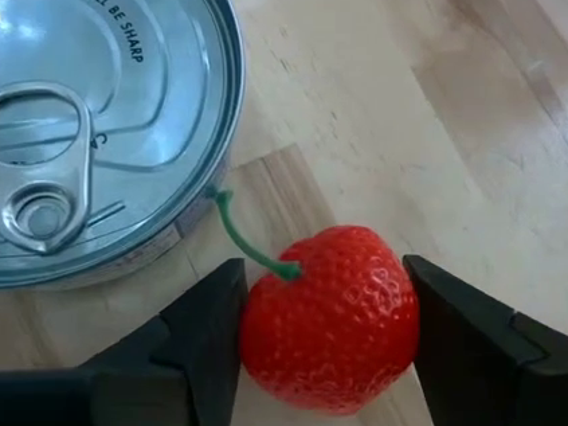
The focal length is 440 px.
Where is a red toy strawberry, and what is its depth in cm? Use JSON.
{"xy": [332, 312], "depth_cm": 8.3}
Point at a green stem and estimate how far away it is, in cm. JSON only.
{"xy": [286, 270], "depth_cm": 8.9}
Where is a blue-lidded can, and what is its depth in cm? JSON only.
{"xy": [54, 77], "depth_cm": 7.7}
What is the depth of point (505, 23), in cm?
13.7
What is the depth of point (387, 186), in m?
0.12
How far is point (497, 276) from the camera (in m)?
0.12
